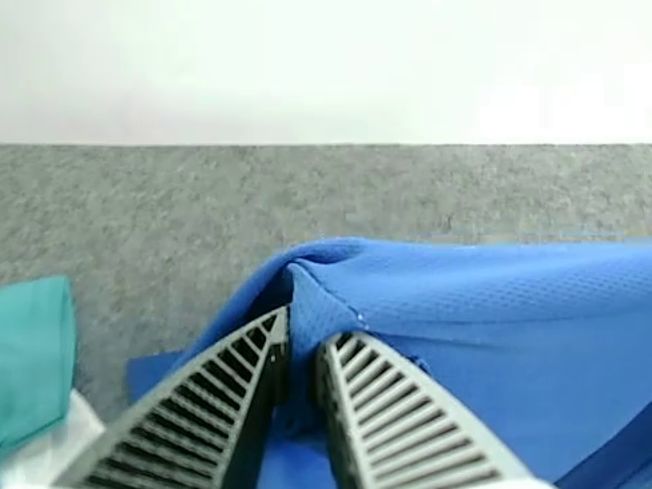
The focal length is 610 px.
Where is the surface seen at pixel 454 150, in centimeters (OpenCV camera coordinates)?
(10.9, -8.0, 51.6)

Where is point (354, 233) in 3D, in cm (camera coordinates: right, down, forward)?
(2.1, -0.8, 44.6)

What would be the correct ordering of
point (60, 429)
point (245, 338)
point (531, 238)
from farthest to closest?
point (531, 238) > point (60, 429) > point (245, 338)

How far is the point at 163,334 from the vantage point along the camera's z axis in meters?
0.378

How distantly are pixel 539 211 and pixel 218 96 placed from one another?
0.895 ft

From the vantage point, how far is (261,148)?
48.7 centimetres

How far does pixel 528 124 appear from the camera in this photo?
53.5 cm

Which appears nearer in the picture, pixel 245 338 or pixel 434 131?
pixel 245 338

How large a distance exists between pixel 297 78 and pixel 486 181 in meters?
0.175

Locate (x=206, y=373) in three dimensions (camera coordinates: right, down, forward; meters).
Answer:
(-0.021, 0.023, 0.108)

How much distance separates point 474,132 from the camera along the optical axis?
537 mm

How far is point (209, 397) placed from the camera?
10.1 centimetres

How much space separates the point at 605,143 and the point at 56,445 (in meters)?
0.504

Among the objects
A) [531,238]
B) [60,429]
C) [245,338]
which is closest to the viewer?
[245,338]

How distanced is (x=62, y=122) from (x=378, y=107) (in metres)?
0.260

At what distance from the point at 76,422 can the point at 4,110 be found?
27.9 centimetres

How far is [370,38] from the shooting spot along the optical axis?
46.2 centimetres

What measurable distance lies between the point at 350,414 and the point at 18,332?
317 mm

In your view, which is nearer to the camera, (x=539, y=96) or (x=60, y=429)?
(x=60, y=429)

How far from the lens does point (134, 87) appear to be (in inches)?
18.72

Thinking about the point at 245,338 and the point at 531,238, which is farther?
the point at 531,238

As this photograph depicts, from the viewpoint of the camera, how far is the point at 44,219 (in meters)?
0.419

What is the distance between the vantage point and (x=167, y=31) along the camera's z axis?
44.2 centimetres
